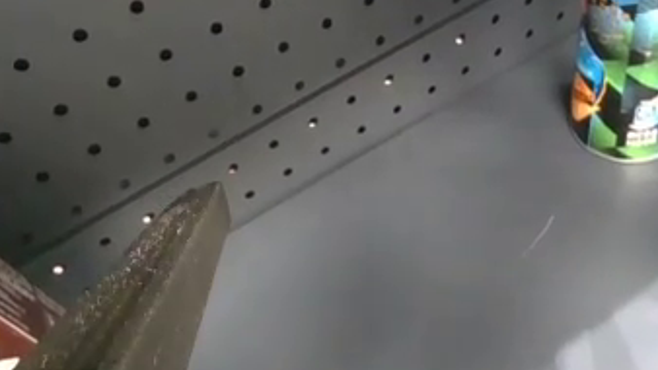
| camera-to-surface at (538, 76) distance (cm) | 39.1 |
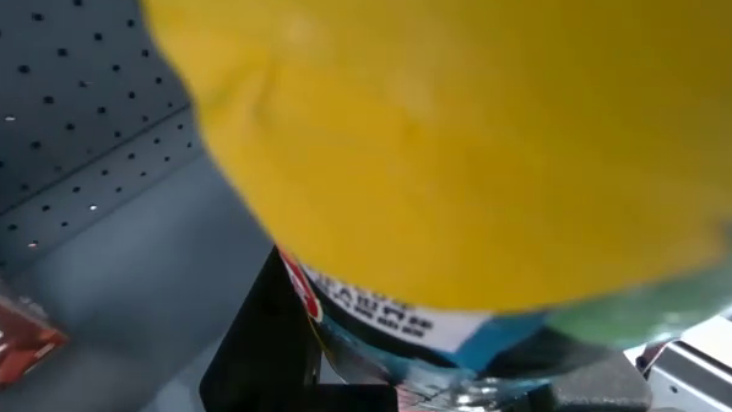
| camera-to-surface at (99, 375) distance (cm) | 27.6 |
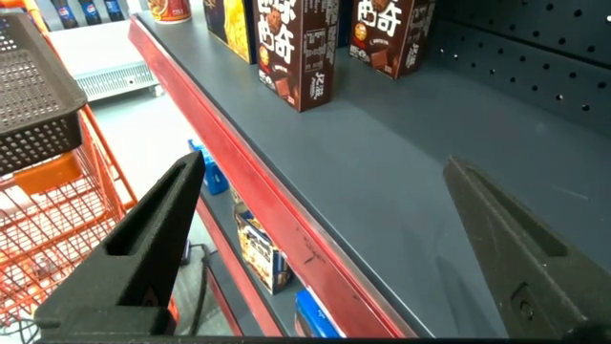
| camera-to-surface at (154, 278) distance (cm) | 7.9 |
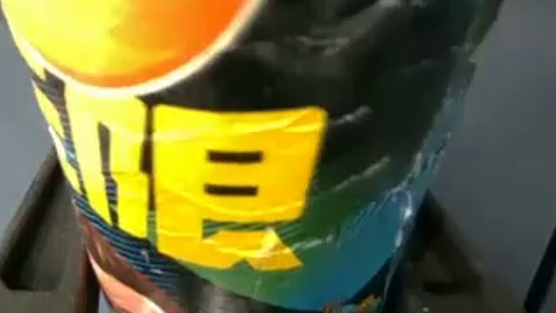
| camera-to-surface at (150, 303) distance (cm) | 7.9 |
